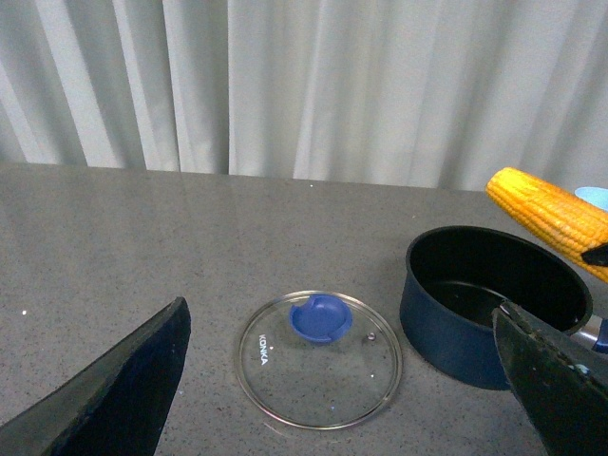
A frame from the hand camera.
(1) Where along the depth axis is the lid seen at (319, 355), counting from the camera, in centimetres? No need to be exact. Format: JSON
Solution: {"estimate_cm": 39}
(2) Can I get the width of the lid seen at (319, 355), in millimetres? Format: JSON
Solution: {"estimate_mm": 164}
